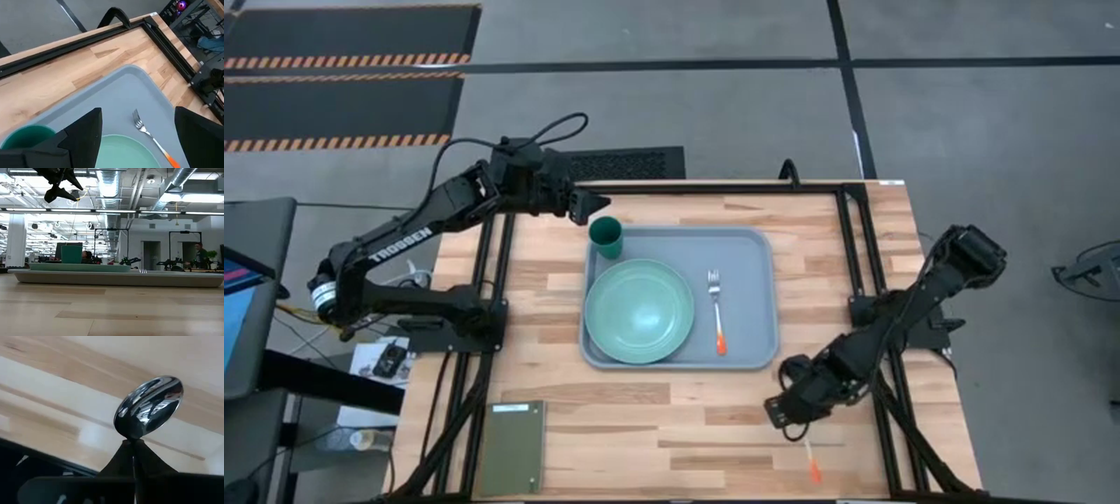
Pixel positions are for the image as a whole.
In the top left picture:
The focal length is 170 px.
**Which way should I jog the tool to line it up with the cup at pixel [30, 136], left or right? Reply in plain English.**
Measured against the claw, the cup at pixel [30, 136] lies left.

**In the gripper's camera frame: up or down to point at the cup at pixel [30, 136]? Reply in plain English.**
In this camera frame, the fingers aim at the cup at pixel [30, 136] once they move down.

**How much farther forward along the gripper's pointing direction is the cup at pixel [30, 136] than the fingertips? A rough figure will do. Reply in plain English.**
Ignoring sideways offset, the cup at pixel [30, 136] is ahead of the fingertips along the approach axis by 12 centimetres.

